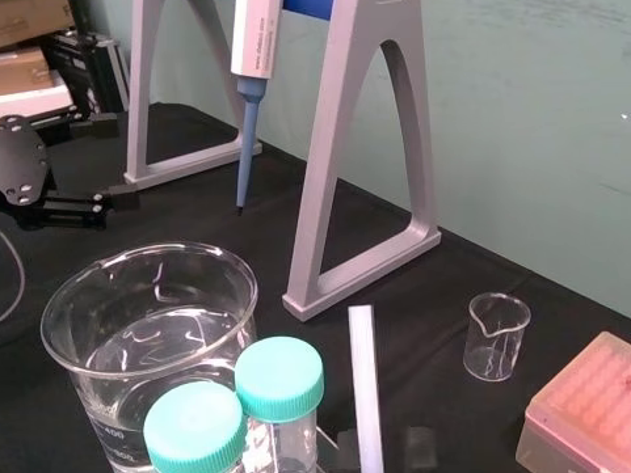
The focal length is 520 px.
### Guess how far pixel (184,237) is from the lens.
50.2 cm

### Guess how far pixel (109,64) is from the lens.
153.0 cm

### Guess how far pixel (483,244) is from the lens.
81.6 cm

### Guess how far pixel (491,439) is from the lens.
30.4 cm

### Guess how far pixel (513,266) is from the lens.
44.6 cm

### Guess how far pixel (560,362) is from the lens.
35.2 cm

